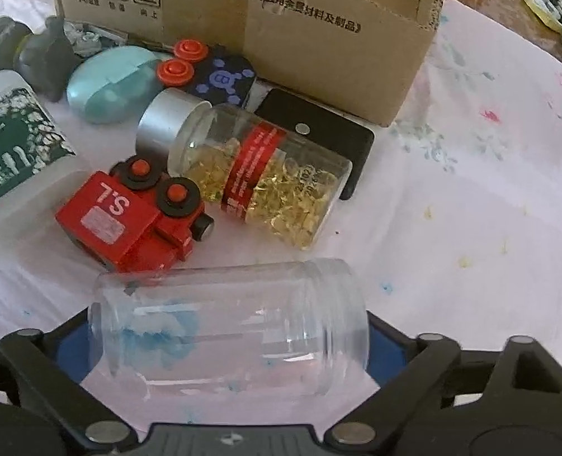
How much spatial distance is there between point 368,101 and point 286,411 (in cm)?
16.8

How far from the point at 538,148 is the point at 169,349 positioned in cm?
30.3

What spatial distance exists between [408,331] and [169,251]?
115mm

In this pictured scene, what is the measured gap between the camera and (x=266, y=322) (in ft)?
0.401

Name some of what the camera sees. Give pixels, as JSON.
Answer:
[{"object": "empty clear jar", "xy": [232, 327]}]

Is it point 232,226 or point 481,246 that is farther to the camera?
point 481,246

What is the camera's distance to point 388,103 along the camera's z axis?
8.77 inches

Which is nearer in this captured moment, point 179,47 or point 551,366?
point 551,366

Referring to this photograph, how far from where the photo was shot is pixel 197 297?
120 mm

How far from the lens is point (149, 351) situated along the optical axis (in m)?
0.113

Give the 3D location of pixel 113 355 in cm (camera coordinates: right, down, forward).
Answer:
(-4.8, 3.8, 11.0)

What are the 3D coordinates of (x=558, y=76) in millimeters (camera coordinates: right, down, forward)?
(303, -156, 351)

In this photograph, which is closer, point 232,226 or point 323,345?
point 323,345

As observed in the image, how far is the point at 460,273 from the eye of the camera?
20.8 cm

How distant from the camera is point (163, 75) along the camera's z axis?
0.655ft

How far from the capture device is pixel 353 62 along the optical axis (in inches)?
8.23

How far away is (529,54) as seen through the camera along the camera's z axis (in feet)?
1.170

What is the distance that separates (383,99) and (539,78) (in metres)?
0.243
